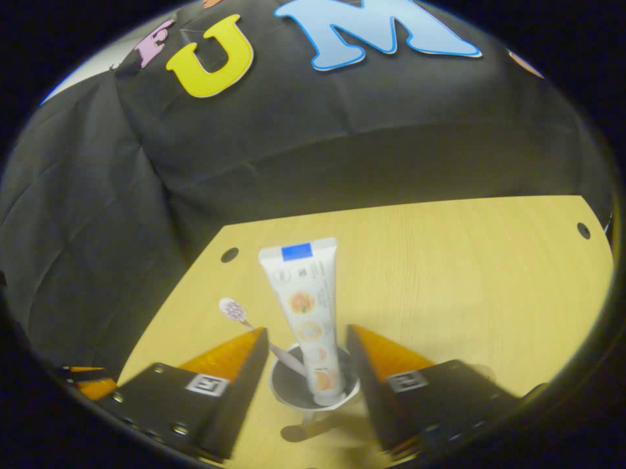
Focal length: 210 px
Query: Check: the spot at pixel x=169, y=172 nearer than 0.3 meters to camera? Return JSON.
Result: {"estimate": false}
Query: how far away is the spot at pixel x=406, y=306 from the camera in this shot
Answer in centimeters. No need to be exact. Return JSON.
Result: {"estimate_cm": 25}
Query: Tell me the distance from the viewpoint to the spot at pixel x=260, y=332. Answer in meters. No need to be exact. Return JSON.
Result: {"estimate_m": 0.13}
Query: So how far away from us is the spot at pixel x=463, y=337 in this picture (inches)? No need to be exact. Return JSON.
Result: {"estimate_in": 7}
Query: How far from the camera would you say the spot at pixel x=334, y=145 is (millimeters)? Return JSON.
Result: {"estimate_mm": 423}
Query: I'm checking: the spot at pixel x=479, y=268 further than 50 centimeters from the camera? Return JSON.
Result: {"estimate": false}
